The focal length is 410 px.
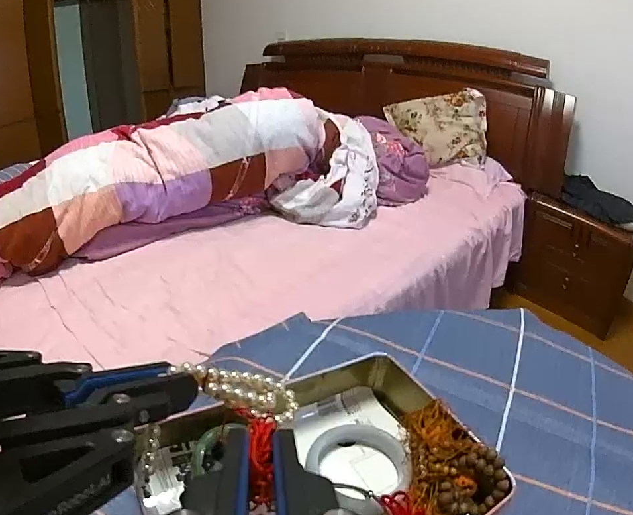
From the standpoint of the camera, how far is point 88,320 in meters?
0.630

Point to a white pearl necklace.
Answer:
(251, 384)

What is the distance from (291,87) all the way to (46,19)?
1.581 m

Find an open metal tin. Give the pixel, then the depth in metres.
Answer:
(374, 365), 0.301 metres

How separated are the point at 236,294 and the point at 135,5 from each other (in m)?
2.697

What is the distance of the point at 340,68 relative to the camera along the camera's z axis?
2.172 metres

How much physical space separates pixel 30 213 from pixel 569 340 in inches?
39.21

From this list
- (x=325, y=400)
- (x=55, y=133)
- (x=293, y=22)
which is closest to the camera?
(x=325, y=400)

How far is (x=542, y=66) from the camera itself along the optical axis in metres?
1.526

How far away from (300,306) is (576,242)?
4.412 ft

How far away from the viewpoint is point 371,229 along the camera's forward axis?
1.050 meters

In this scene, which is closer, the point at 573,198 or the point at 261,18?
the point at 573,198

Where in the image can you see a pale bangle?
(357,450)

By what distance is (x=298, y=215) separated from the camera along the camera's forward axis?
3.445 ft

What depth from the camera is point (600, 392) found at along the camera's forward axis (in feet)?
1.038

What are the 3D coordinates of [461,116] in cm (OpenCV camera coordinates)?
(64.5, -63.6, 164.6)

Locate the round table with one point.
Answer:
(599, 430)

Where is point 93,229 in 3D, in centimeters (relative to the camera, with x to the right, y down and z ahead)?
(-49.7, -8.1, 82.1)

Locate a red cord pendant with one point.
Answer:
(261, 450)

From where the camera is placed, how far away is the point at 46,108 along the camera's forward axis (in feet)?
6.775

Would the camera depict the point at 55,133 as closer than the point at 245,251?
No

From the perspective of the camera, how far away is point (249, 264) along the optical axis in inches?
32.74
